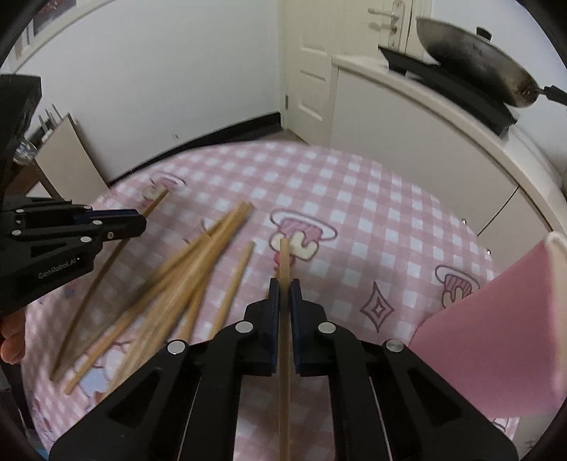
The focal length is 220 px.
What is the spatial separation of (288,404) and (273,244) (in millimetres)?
110

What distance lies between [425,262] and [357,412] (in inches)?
5.69

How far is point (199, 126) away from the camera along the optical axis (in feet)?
4.209

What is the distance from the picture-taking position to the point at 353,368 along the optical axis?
58mm

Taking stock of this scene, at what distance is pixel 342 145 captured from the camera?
444 millimetres

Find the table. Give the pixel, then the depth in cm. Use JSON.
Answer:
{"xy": [372, 213], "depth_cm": 17.6}

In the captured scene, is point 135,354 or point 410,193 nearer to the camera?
point 135,354

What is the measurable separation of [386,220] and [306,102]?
1311 millimetres

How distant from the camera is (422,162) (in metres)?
0.287

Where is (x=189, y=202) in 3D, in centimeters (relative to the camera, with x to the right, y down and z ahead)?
(-8.5, -2.7, 18.8)

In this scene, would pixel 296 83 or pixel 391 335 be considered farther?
pixel 296 83

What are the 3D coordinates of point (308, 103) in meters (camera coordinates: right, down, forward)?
(0.164, -0.790, 1.188)

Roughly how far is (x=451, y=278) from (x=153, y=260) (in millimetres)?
244

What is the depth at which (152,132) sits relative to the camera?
43.96 inches

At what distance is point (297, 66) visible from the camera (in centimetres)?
106.6

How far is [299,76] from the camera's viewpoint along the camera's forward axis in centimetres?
110.7

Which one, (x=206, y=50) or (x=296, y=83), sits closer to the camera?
(x=206, y=50)

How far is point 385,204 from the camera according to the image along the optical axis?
0.595 feet
